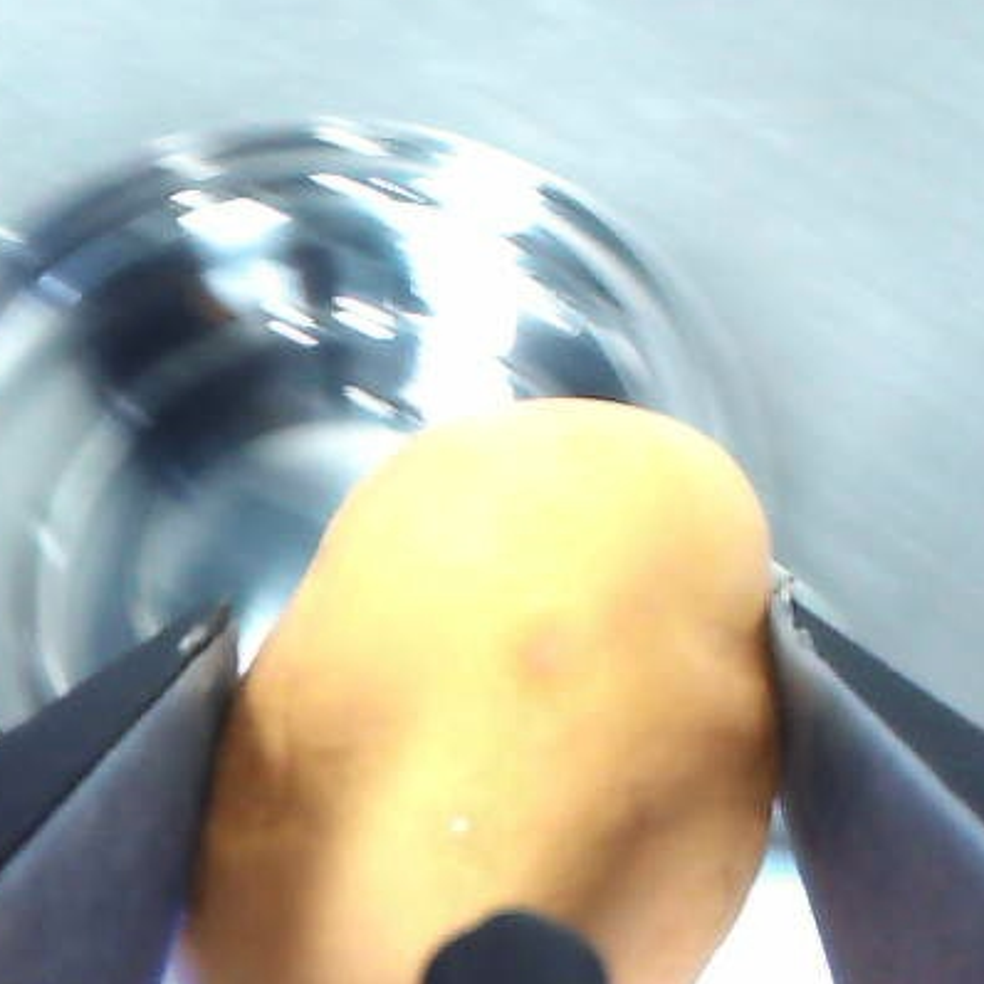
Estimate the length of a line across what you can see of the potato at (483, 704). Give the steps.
True span ≈ 5.5 cm
Edge pixels: (236, 704), (770, 704)
Apparent span = 770 - 236 = 534 px
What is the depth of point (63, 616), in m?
0.34
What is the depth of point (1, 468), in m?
0.33
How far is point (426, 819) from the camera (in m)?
0.09
